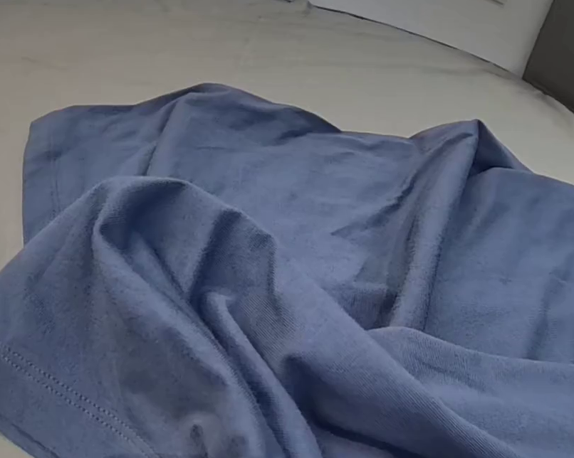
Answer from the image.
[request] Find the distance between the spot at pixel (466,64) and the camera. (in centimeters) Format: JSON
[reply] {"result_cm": 78.6}
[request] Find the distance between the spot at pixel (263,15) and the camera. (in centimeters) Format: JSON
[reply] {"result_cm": 63.9}
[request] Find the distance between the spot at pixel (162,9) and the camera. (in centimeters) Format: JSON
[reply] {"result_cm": 55.0}
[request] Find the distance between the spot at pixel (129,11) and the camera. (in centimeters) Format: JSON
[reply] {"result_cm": 52.5}
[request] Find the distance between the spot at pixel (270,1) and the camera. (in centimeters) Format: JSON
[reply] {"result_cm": 88.7}
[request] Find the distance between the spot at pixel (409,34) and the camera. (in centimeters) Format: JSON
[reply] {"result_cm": 99.2}
